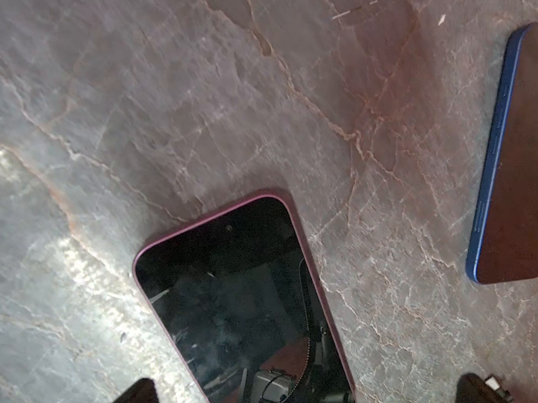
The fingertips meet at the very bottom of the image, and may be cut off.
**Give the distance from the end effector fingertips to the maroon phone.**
6.5 cm

